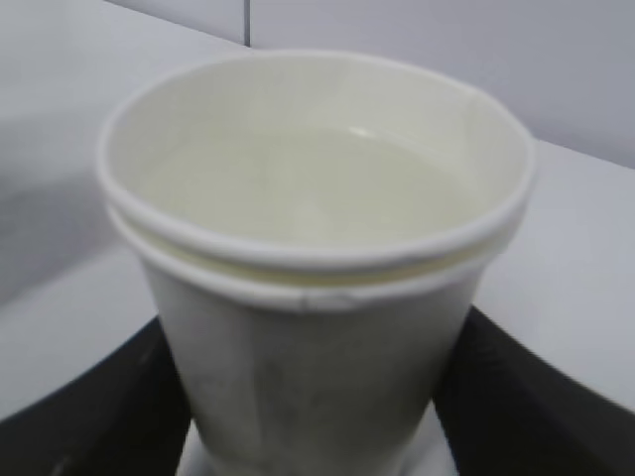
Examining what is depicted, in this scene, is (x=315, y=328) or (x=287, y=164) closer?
(x=315, y=328)

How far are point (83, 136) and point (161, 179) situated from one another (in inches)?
8.73

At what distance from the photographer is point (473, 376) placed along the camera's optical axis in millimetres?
92

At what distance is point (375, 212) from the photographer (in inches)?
4.33

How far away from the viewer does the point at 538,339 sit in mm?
167

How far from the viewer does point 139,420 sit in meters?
0.078

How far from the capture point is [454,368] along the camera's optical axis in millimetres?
102

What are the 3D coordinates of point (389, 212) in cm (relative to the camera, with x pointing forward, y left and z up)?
(10.9, -1.6, 0.2)

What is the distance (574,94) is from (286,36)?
0.748 ft

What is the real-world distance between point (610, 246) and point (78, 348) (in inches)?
8.43

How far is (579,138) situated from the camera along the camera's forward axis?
1.001 ft

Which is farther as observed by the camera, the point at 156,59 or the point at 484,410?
the point at 156,59

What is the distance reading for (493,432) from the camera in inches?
3.31

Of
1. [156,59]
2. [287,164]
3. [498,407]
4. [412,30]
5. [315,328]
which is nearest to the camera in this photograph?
[315,328]

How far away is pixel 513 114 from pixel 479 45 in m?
0.050

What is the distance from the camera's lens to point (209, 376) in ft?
0.249

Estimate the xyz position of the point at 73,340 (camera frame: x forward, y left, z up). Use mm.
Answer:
(157, 79, -39)
